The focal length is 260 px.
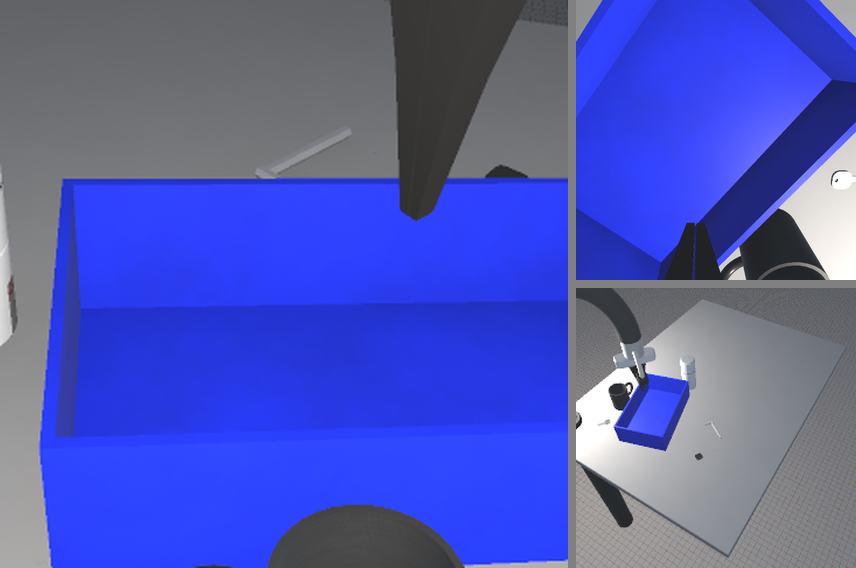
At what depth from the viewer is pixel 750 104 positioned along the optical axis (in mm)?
239

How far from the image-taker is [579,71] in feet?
0.546

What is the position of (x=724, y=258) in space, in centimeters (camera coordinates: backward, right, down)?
(-19.6, 0.7, 9.0)

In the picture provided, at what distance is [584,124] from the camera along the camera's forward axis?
23.6 centimetres

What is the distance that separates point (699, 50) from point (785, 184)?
132 millimetres

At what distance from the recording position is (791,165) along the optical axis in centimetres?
19.8

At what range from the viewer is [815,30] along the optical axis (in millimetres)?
173

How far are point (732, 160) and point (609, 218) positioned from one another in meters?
0.144

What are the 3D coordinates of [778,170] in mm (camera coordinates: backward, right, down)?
(-209, 50, 25)

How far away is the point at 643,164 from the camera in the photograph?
250 millimetres

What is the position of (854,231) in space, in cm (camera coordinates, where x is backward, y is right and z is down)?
(-28.9, 15.1, 9.9)

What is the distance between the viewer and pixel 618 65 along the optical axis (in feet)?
0.730

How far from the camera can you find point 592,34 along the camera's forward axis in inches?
5.76

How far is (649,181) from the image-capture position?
25.6 centimetres

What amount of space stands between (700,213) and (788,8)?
200 mm
